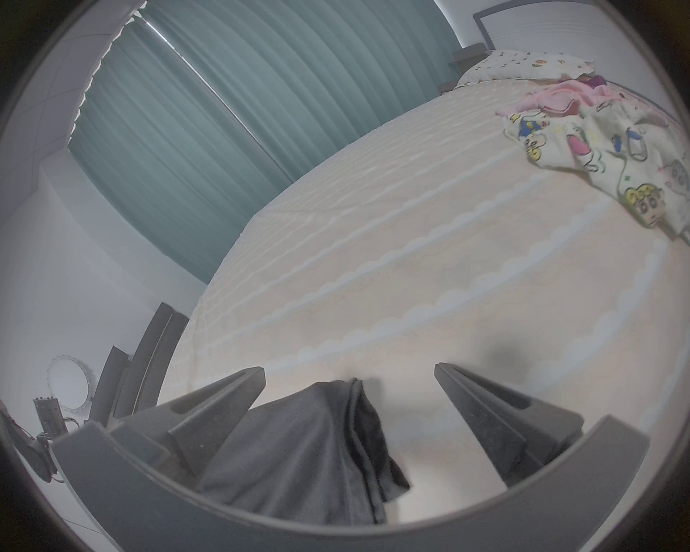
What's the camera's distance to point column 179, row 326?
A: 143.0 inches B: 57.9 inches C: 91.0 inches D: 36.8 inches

B

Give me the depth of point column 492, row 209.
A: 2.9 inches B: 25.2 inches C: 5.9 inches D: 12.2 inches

C

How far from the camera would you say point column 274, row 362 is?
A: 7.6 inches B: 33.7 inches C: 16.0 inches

A

